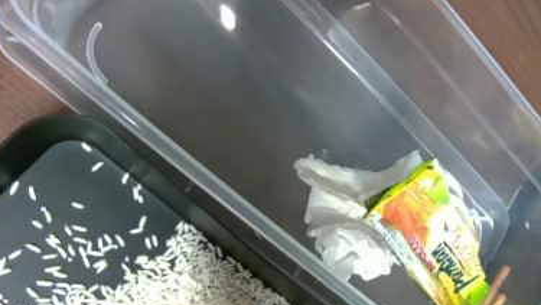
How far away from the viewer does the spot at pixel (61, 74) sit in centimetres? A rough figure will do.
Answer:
25 centimetres
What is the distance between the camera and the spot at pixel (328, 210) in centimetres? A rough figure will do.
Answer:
27 centimetres
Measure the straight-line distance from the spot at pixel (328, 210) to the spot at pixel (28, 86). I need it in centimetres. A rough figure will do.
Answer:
17 centimetres
